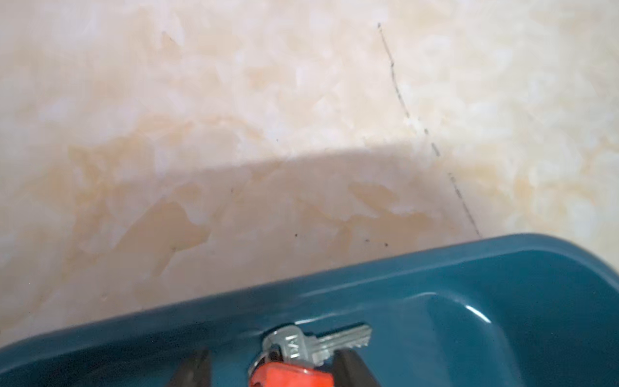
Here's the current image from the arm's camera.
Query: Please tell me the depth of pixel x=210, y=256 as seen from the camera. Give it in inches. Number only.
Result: 6.1
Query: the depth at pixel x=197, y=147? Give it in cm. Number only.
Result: 16.9
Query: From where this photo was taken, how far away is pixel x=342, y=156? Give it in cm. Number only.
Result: 19.3
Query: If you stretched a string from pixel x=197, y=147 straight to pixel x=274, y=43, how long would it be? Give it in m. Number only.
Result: 0.081
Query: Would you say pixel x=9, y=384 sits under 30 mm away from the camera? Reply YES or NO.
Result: NO
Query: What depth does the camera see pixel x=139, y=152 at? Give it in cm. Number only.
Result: 15.9
